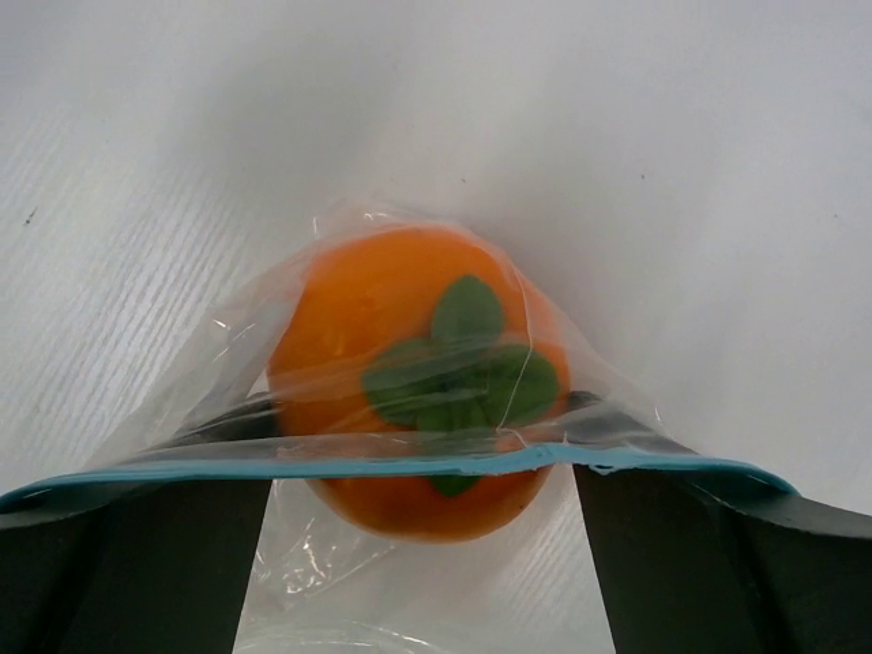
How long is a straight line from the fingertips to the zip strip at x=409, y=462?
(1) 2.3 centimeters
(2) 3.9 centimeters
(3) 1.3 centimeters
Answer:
2
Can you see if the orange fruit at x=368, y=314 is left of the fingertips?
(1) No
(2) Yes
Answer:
2
